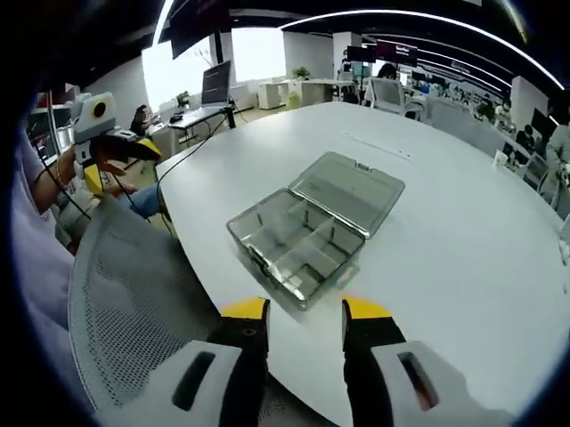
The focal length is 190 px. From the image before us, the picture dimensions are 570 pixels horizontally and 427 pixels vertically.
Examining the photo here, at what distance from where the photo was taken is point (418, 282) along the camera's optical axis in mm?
217

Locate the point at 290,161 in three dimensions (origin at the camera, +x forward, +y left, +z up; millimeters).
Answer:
(483, 23, 145)

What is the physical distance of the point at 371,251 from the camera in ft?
0.872

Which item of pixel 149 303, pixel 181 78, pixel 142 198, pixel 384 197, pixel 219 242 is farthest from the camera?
pixel 181 78

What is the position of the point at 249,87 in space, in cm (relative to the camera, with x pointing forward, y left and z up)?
(399.5, 131.8, 340.8)

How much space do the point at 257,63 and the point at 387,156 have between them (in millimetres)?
5195

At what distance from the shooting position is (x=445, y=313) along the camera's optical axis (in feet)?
0.565

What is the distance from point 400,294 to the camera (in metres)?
0.209

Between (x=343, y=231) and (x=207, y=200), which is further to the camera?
(x=207, y=200)

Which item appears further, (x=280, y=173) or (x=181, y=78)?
(x=181, y=78)

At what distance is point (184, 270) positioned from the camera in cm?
27.9

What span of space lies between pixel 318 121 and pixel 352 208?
641mm

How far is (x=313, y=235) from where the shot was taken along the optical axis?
0.237m

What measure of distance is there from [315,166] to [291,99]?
13.929 feet

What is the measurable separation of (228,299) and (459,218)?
45.6 centimetres

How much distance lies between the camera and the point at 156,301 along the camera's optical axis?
176mm

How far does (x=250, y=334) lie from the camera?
0.225 feet
